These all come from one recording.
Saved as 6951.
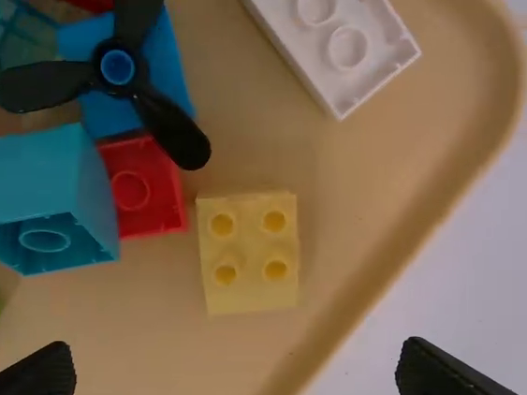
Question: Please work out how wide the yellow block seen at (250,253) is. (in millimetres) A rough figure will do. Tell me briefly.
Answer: Maybe 33 millimetres.

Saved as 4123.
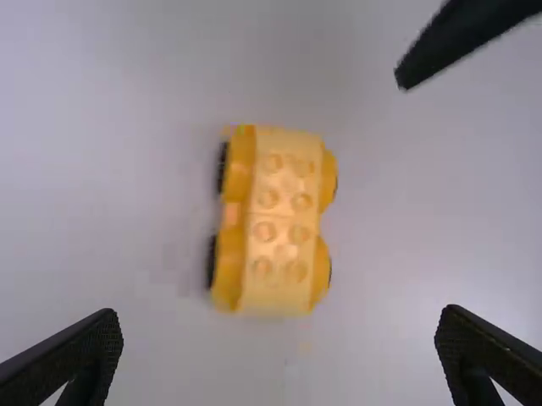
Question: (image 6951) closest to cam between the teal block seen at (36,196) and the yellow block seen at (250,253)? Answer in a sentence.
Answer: The teal block is nearer the lens.

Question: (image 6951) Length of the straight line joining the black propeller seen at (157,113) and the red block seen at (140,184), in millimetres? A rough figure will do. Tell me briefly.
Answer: Close to 27 millimetres.

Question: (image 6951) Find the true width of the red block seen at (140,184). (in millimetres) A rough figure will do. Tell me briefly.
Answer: Probably around 23 millimetres.

